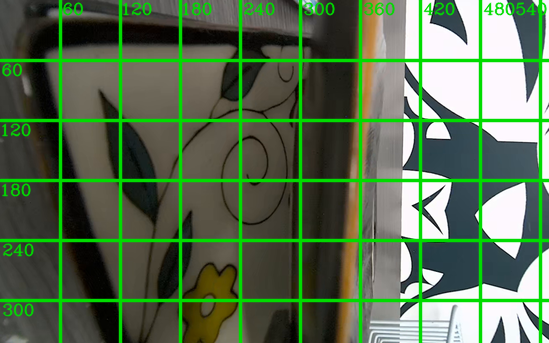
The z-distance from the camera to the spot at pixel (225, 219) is 0.129 m.
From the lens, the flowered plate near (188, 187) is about 0.111 m away.
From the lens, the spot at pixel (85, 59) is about 0.079 m away.
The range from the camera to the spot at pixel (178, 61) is 0.098 m.
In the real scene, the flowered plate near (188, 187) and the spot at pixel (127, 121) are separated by 0.031 m, point to point.
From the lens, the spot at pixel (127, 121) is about 0.089 m away.
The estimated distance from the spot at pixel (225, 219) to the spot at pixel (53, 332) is 0.073 m.
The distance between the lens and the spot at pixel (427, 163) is 0.450 m.
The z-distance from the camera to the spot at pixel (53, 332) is 0.119 m.
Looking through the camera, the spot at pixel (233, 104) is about 0.122 m away.
